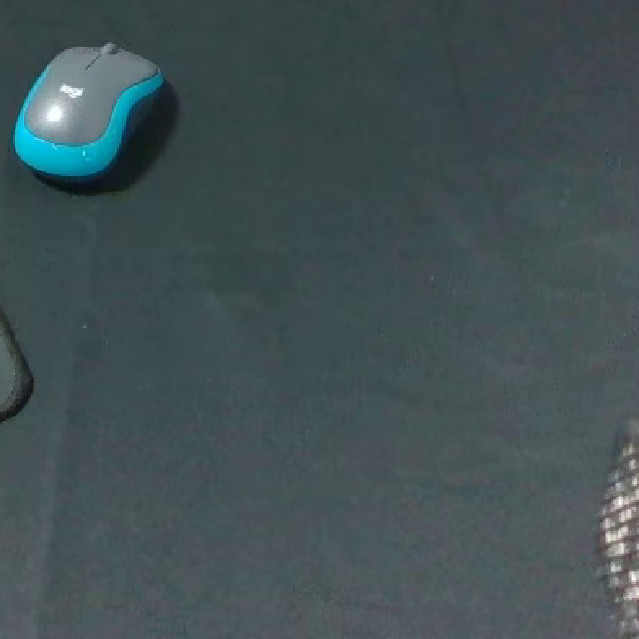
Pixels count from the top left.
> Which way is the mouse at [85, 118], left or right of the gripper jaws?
left
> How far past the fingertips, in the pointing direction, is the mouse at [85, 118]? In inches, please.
14.7
